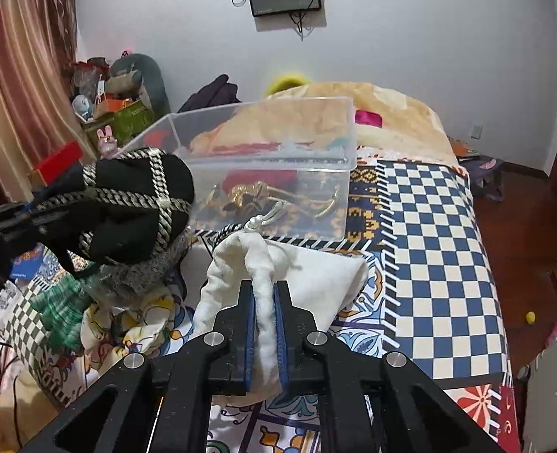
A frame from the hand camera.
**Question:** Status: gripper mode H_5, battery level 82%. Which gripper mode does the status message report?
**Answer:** The reported gripper mode is H_5.

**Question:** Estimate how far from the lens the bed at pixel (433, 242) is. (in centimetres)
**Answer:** Depth: 18.9 centimeters.

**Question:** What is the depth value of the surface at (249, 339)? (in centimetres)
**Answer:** Approximately 8.1 centimeters.

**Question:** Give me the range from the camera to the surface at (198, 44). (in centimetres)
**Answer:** 129.9 centimeters, roughly.

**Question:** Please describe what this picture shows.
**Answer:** A gripper with dark fingers holds a white cloth above a patterned, fabric-covered surface, with a clear plastic container, a black bundle and assorted items around it in a room.

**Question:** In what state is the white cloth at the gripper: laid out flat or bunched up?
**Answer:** The white cloth is bunched up.

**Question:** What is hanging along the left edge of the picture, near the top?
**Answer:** A curtain.

